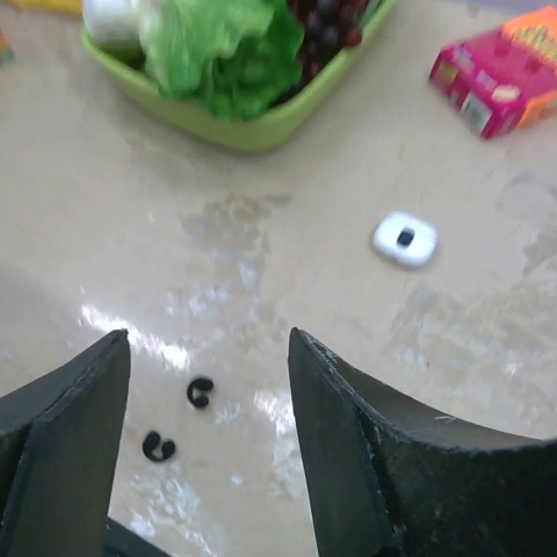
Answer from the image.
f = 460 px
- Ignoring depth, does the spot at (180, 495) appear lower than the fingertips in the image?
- Yes.
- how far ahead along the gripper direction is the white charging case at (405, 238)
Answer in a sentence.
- Projected onto the approach axis, the distance from the fingertips to the white charging case at (405, 238) comes to 214 mm.
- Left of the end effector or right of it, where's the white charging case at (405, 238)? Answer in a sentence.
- The lateral correction needed for the white charging case at (405, 238) is to the right.
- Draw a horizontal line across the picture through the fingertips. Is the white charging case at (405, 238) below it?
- No.
